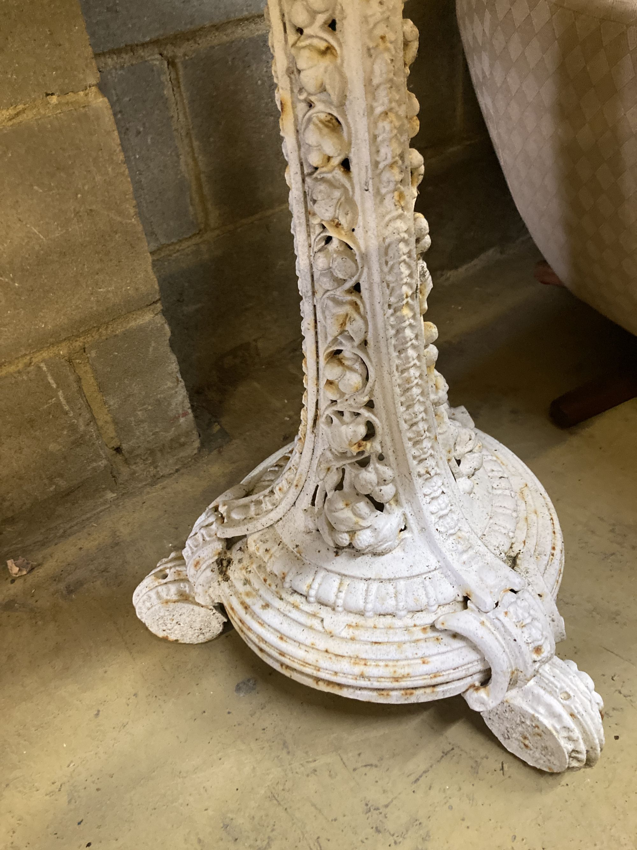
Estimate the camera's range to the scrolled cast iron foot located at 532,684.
0.862 meters
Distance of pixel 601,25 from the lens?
0.971 meters
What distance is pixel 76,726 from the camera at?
0.969 meters
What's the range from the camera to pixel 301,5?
0.700 meters
